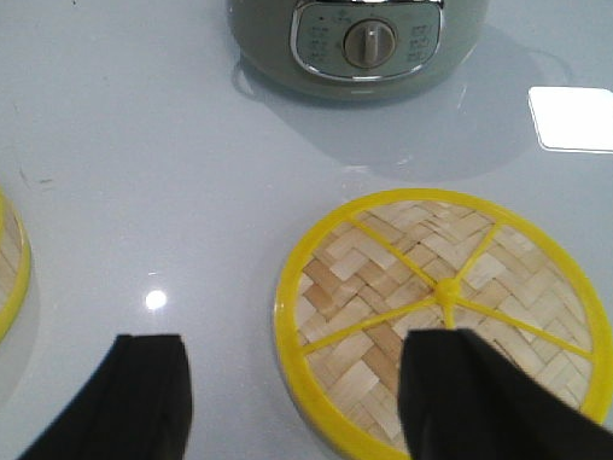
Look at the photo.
Input: Compute the depth of the surface at (268, 418) in camera coordinates.
Output: about 380 mm
Input: I want to know how far the surface at (3, 321) is from the camera.
Output: about 398 mm
Input: What's the distance from my viewpoint to the surface at (541, 238)?
Output: about 444 mm
Input: Does the surface at (262, 100) fall at a range of less than 400 mm from the camera? Write 1 for yes and 0 for no.
Output: 0
Input: What's the 3D distance the surface at (208, 175) to the surface at (3, 321)?
Output: about 192 mm
Input: the depth at the surface at (358, 127)?
Output: about 539 mm
Input: What is the depth value of the surface at (208, 175)?
Output: about 500 mm
